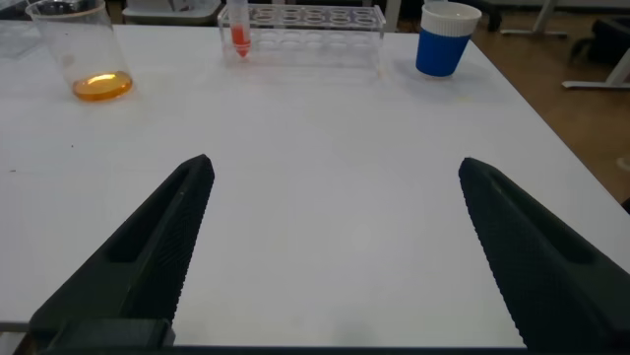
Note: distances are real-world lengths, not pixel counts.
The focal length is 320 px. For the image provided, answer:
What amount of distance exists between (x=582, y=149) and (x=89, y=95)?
1976mm

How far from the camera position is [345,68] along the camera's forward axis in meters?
0.506

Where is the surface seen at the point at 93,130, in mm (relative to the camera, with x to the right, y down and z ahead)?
(-261, -60, 376)

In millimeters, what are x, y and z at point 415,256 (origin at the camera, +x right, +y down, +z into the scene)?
(85, 63, 263)

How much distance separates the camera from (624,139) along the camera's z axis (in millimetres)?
1621

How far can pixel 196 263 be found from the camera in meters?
0.254

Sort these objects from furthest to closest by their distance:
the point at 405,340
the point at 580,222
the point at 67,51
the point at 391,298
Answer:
the point at 67,51, the point at 580,222, the point at 391,298, the point at 405,340

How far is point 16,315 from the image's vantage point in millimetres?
222

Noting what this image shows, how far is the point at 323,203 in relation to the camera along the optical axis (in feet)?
0.994

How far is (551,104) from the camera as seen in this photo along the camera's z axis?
1.858 m

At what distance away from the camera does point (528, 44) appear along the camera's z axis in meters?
2.523

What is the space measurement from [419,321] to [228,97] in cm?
35.7

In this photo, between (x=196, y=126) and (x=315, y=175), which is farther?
(x=196, y=126)

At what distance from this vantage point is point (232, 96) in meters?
0.440

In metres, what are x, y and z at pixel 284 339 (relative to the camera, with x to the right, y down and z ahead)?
(-0.019, 0.107, 0.215)

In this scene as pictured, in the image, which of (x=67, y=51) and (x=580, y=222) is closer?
(x=580, y=222)

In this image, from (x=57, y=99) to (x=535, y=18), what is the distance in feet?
12.586

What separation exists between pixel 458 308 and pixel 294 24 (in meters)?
0.432

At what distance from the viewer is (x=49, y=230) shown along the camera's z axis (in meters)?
0.273

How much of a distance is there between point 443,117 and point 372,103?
9.3 cm

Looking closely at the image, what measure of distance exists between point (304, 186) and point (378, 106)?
0.179 m

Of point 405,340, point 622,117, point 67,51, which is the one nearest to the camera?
point 405,340
